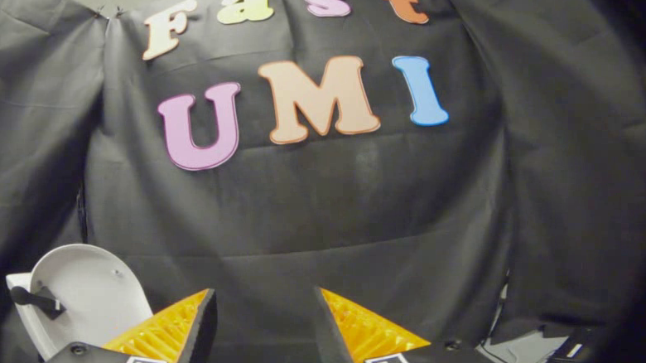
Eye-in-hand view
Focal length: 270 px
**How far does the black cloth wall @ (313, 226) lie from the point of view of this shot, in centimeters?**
approximately 75.5 cm

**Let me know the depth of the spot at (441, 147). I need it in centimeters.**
approximately 81.3 cm

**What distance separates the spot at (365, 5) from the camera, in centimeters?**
approximately 85.7 cm

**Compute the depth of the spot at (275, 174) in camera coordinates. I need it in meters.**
approximately 0.754 m

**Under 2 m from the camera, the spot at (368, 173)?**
yep

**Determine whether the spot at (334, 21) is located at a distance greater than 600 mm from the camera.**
yep

